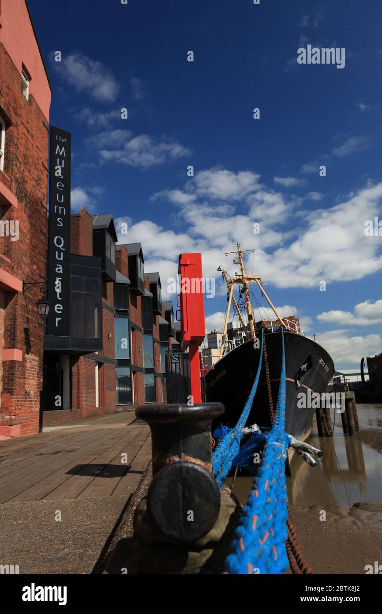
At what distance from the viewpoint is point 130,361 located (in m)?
27.6

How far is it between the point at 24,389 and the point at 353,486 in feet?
26.6

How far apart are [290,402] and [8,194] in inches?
347

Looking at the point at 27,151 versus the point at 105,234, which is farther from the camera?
the point at 105,234

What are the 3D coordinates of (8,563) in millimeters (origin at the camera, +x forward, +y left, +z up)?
(2111, 1005, -1413)

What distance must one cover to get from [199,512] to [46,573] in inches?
46.4

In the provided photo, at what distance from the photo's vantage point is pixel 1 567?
203cm

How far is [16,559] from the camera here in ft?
7.08

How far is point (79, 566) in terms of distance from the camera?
199 cm

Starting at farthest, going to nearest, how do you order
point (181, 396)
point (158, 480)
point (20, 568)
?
point (181, 396), point (20, 568), point (158, 480)

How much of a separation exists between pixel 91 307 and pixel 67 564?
1785 centimetres

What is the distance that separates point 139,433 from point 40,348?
4264 mm

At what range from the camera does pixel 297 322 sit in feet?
88.7

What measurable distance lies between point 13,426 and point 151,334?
80.1 ft

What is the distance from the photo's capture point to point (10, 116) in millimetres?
9984

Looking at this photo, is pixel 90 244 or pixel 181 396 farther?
pixel 90 244

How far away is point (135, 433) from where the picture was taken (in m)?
8.76

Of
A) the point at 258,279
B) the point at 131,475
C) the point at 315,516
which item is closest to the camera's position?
the point at 131,475

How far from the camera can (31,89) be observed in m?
11.5

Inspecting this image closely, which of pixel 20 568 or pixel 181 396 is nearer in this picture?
pixel 20 568

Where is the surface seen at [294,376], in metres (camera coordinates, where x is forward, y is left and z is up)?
(9.91, -2.68, -1.79)

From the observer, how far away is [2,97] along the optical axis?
31.5 ft
